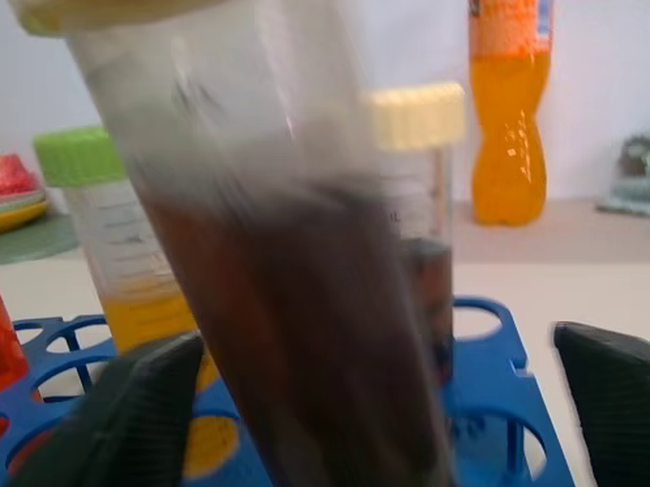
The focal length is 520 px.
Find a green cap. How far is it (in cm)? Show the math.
Position in the image: (78, 157)
Endpoints: (75, 130), (84, 185)
Size in pixels = sqrt((84 - 75)^2 + (185 - 130)^2) = 56 px
Physical size: about 1.2 cm
Distance from the camera = focal length * physical size / size in pixels = 520 * 1.2 / 56 = 11.1 cm
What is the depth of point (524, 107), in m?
0.388
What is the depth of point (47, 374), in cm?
16.9
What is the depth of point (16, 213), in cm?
60.5
